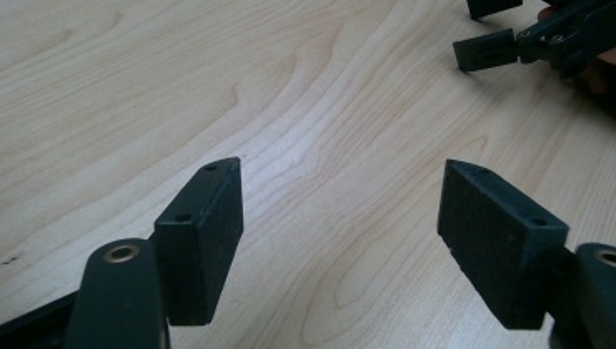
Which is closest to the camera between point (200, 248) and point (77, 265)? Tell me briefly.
That's point (200, 248).

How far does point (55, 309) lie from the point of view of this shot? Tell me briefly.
That's 6.2 centimetres.

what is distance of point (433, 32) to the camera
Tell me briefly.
29.4 centimetres from the camera.

